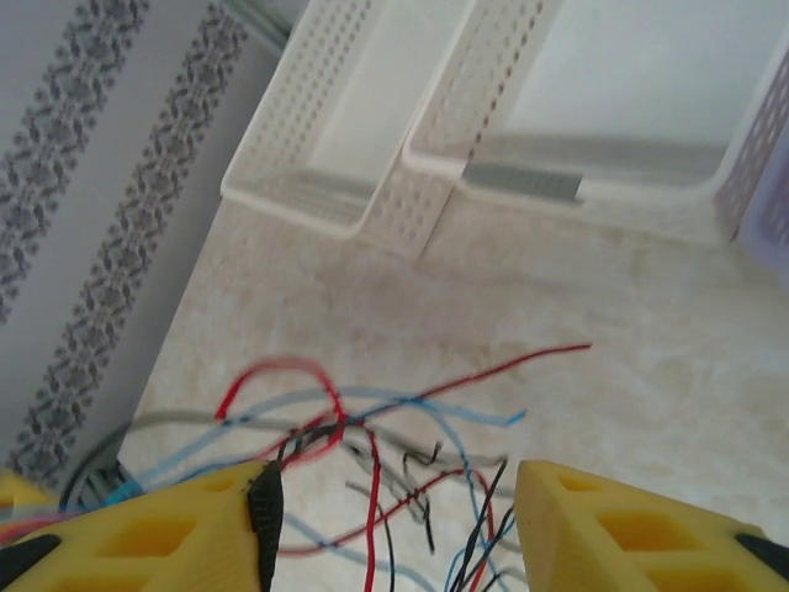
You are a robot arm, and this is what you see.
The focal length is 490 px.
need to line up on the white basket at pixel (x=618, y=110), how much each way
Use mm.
159 millimetres right / 46 millimetres up
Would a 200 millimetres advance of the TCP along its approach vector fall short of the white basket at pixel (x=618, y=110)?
Yes
